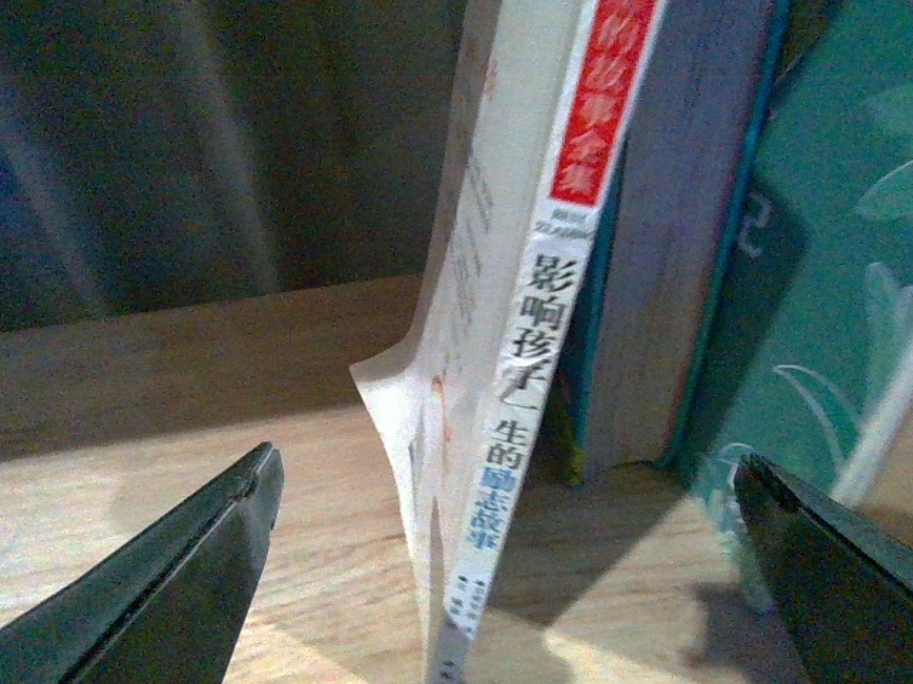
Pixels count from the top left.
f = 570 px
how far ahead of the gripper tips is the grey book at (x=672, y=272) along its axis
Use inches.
3.3 inches along the approach axis.
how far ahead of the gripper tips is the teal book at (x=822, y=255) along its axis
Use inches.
2.0 inches along the approach axis.
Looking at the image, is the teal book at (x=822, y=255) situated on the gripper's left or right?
Right.
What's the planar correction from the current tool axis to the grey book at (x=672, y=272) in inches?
2.2 inches to the right and 0.1 inches up to line up with the grey book at (x=672, y=272).
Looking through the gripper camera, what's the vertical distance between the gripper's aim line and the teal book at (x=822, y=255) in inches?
Estimate: 0.8 inches up.
